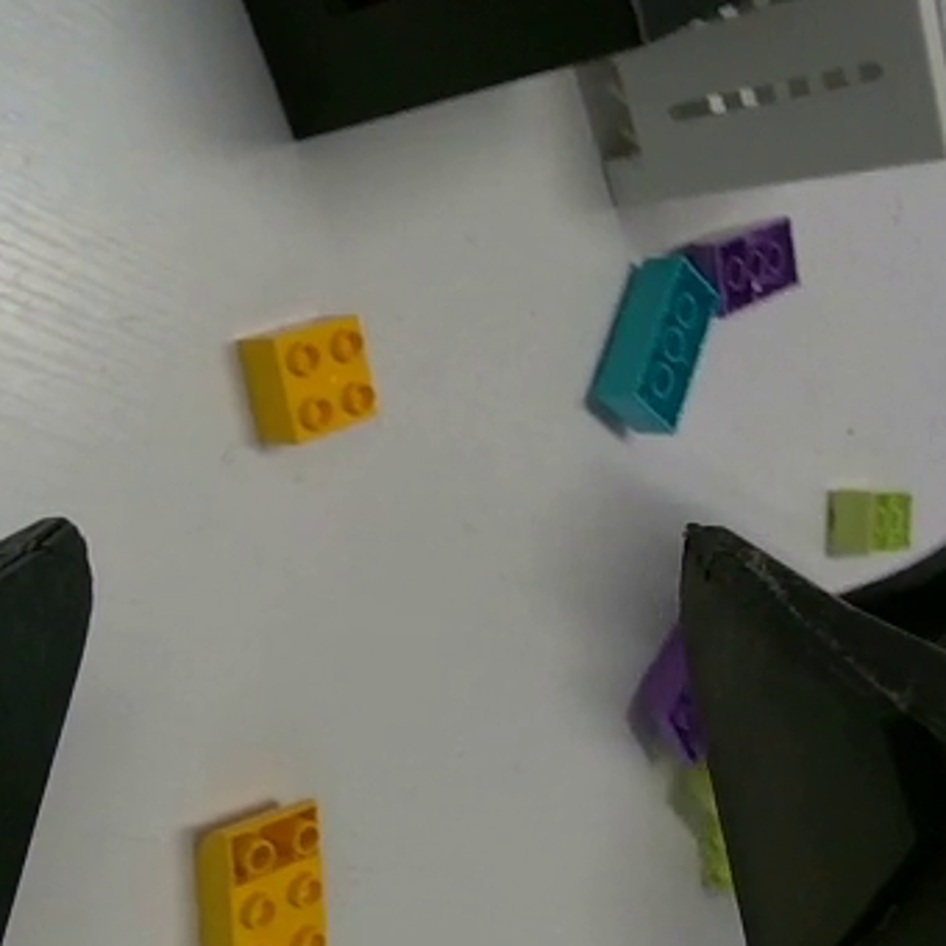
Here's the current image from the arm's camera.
Swiping the purple lego @ (x=752, y=262) away from the gripper: right or left, from the camera's view? Answer: right
Working up from the photo's lower edge, would the purple lego @ (x=752, y=262) be met later than the orange long lego @ (x=265, y=925)? Answer: yes
If I tell a helper to swap the teal lego @ (x=658, y=340) with the orange square lego @ (x=310, y=377), in which direction would they carry the orange square lego @ (x=310, y=377) across the image, right or left? Answer: right
Looking through the back of a transparency of this image, is the orange square lego @ (x=310, y=377) on the right or left of the purple lego @ (x=752, y=262)? Answer: right
Scanning the photo from top to bottom, which of the orange long lego @ (x=265, y=925) or the purple lego @ (x=752, y=262) would you reach last? Answer: the orange long lego
If the orange long lego @ (x=265, y=925) and the teal lego @ (x=658, y=340) traded places, would the teal lego @ (x=658, y=340) end up to the left or right of the orange long lego @ (x=265, y=925)? Answer: left
